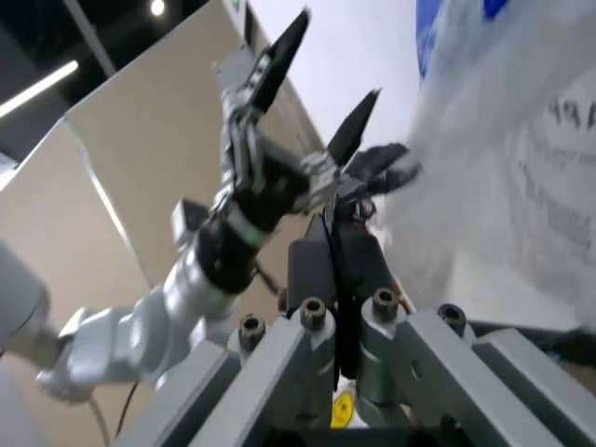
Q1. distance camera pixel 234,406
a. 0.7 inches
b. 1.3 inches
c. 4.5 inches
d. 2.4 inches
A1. d.

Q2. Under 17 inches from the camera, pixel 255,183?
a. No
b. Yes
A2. b.

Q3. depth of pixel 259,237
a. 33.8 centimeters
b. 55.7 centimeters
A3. a.

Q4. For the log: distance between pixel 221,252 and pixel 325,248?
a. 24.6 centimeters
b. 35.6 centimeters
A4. a.

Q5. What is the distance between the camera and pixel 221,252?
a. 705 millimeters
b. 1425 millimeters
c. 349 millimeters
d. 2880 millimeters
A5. c.

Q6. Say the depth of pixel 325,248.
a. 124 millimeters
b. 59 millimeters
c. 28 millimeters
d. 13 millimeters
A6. a.

